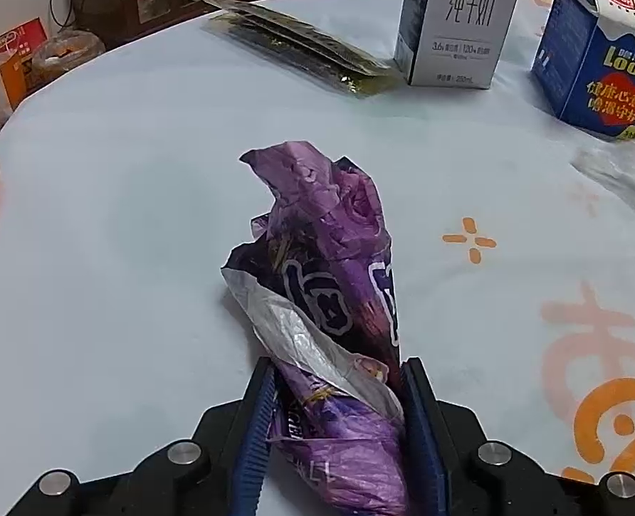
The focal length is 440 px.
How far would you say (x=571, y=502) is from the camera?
6.0 cm

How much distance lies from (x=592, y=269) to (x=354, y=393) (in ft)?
0.395

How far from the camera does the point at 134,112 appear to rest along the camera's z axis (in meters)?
0.195

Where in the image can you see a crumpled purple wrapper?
(330, 295)

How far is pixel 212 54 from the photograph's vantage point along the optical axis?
22.8cm

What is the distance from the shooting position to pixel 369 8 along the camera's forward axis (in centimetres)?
29.2

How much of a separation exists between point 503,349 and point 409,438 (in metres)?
0.059

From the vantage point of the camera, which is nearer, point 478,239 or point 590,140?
point 478,239

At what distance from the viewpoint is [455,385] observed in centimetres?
12.4

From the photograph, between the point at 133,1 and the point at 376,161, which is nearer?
the point at 376,161

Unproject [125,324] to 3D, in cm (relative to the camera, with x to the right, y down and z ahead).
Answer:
(-6.1, 2.1, 12.9)

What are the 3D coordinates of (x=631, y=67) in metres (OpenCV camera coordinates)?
(0.177, -0.110, 0.186)

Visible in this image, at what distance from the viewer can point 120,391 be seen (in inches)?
4.57

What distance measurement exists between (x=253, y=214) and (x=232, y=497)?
11.0 centimetres

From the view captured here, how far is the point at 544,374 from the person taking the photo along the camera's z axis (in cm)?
12.7

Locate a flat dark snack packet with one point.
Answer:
[302, 46]

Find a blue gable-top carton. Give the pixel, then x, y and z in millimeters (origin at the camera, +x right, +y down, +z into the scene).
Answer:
(611, 60), at (162, -111, 186)

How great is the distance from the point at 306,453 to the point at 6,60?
5.139 ft

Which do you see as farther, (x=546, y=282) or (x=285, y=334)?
(x=546, y=282)

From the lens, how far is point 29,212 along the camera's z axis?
15.4cm
